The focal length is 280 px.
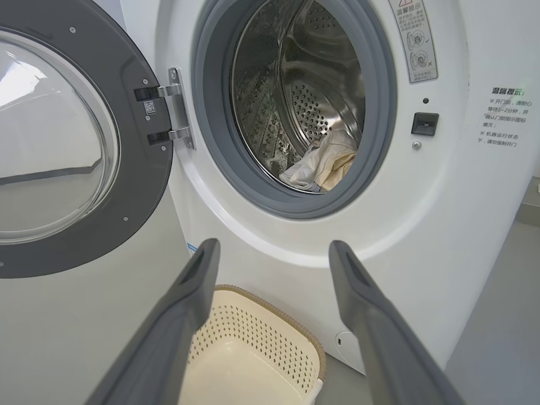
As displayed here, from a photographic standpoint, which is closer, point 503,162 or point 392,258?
point 503,162

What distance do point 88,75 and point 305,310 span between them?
48.5 centimetres

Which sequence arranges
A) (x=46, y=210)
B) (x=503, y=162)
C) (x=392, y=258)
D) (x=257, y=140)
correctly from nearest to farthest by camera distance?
(x=503, y=162), (x=392, y=258), (x=46, y=210), (x=257, y=140)

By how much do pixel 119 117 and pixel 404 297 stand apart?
0.461m

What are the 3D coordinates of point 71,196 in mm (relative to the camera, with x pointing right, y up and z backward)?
(-301, 9, -408)

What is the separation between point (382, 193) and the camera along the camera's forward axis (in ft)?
1.040

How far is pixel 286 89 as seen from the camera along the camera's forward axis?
648 mm

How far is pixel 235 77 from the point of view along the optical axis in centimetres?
46.4

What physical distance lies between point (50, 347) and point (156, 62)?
608 mm

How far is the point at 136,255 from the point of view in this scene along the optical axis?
81.3 cm

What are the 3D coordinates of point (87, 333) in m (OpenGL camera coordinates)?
(-0.396, -0.285, -0.580)

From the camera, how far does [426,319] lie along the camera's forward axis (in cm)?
33.3

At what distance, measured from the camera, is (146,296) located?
26.39 inches

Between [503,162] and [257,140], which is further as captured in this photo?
[257,140]

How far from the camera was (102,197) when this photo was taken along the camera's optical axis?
0.430 metres

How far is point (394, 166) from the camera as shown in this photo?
29.5 cm

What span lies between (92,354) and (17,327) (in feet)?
0.766

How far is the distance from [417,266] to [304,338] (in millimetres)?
208

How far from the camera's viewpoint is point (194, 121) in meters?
0.461

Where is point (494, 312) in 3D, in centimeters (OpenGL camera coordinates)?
(47.3, -23.2, -57.1)

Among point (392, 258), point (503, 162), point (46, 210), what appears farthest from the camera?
point (46, 210)

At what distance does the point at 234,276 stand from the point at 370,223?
328mm

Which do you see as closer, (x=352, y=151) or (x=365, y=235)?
(x=365, y=235)
